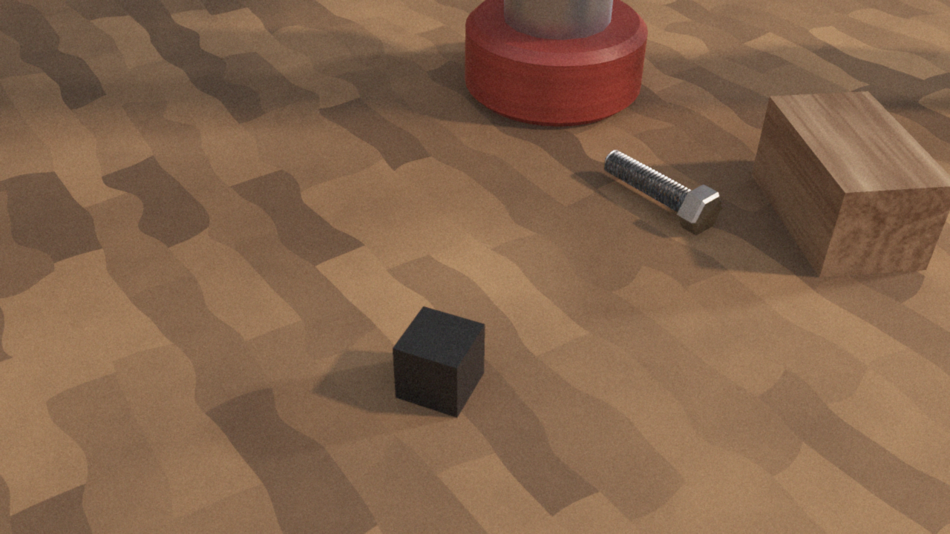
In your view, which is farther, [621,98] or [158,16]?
[158,16]

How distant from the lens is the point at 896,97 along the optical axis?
0.432m

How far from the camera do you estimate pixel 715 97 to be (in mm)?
431

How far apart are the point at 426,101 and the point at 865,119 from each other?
0.617ft

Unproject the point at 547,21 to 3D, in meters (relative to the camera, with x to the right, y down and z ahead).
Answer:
(0.031, -0.105, 0.393)

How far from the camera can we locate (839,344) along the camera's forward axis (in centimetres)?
29.8

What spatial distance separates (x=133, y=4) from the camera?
20.13 inches

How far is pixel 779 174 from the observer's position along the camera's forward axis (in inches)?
13.85

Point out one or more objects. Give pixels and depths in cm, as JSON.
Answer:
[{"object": "bolt", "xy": [667, 192], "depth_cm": 34.9}]

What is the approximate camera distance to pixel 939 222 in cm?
31.6

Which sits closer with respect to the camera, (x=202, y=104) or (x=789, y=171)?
(x=789, y=171)

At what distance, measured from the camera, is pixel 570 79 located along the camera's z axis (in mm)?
390

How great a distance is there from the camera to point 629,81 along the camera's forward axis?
40.6cm

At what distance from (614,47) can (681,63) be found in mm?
80

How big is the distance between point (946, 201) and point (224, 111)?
296 mm

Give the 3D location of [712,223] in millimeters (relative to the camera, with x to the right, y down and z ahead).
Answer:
(89, -16, 346)

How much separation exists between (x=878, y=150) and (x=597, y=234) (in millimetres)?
102

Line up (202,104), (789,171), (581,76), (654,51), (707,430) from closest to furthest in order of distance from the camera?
(707,430)
(789,171)
(581,76)
(202,104)
(654,51)
